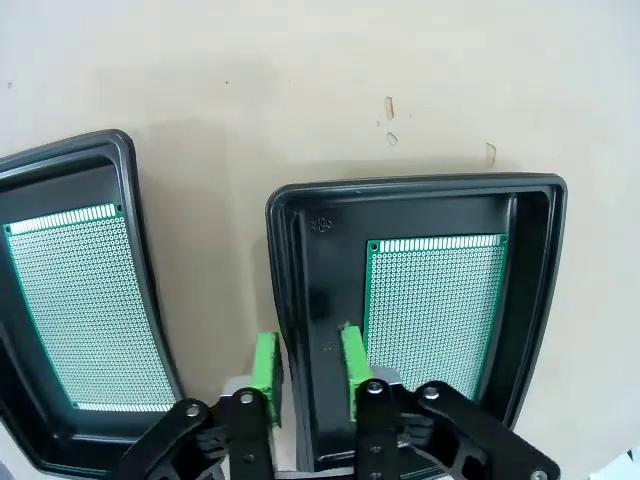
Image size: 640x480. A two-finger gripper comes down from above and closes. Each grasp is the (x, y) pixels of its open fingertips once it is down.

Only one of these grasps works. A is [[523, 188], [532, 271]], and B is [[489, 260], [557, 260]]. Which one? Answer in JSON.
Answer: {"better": "B", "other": "too_narrow"}

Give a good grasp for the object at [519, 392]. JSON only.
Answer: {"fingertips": [[472, 147], [483, 205]]}

